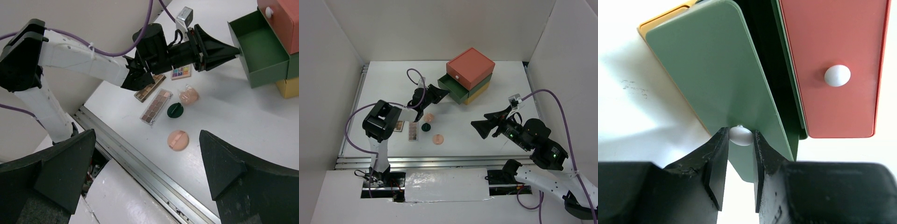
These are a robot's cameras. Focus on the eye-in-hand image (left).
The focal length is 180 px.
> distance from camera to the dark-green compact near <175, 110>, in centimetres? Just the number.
56.0
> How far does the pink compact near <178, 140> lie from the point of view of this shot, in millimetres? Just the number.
503
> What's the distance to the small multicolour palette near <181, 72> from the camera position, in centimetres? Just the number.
63.5
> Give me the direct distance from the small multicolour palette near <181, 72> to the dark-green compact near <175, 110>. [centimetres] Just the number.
15.3
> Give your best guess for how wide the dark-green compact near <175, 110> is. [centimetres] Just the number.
5.3
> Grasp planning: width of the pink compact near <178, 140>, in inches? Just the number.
2.4
